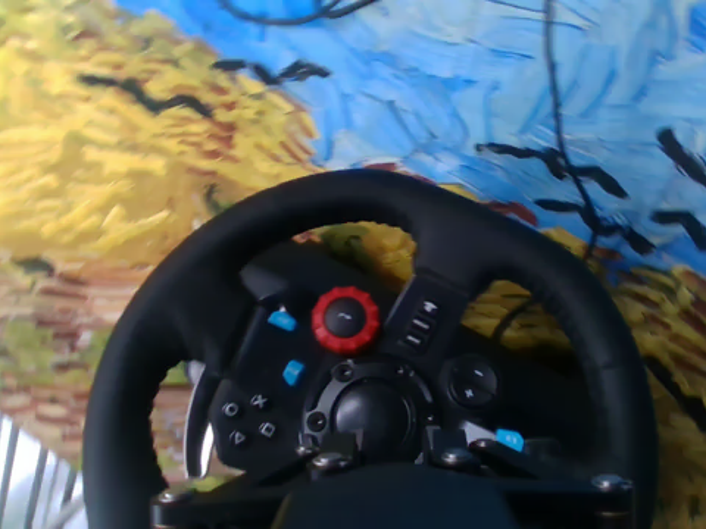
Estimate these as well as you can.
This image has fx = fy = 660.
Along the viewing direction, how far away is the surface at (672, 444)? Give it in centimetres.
44.1 centimetres
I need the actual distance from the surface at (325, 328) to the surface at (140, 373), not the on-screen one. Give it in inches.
3.5 inches
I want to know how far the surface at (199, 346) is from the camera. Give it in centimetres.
33.8 centimetres
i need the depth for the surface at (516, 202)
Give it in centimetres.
43.1 centimetres
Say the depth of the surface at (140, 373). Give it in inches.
12.9 inches
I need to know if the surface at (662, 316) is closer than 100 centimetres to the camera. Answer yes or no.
yes
